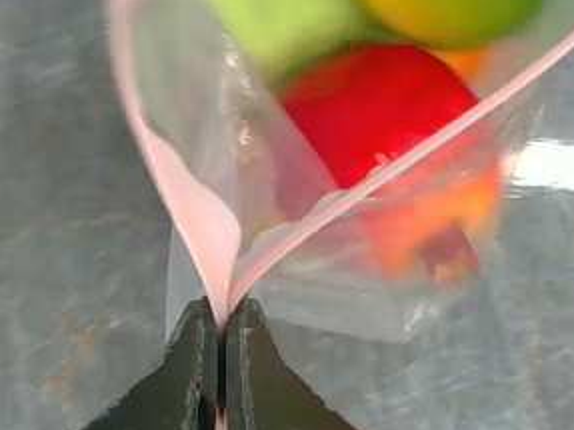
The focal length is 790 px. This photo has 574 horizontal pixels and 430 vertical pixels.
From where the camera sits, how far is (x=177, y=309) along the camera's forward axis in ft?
1.388

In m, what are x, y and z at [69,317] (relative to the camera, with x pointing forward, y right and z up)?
(0.421, -0.119, -0.056)

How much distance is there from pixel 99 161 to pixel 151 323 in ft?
0.308

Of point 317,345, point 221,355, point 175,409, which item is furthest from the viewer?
point 317,345

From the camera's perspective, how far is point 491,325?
16.65 inches

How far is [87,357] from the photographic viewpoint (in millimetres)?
419

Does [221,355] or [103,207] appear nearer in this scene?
[221,355]

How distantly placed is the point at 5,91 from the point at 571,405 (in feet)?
1.152

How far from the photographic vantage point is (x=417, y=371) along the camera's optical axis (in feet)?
1.378

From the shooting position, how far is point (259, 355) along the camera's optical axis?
116 millimetres

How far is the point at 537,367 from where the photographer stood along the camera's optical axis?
421 mm

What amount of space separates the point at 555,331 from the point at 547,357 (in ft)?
0.047

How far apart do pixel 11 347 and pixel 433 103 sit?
29.0cm

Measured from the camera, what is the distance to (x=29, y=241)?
424 millimetres

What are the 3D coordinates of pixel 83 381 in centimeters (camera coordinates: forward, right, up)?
(41.7, -11.1, -9.0)

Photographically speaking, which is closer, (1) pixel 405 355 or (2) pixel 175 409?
(2) pixel 175 409

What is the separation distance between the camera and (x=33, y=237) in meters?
0.425

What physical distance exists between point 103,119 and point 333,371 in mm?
186

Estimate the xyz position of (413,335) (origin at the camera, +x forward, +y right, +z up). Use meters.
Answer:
(0.422, 0.066, -0.064)

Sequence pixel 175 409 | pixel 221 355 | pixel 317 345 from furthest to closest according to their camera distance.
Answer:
pixel 317 345
pixel 221 355
pixel 175 409

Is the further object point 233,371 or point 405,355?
point 405,355

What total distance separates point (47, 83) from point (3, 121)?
0.033 meters

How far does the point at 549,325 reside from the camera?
1.388ft
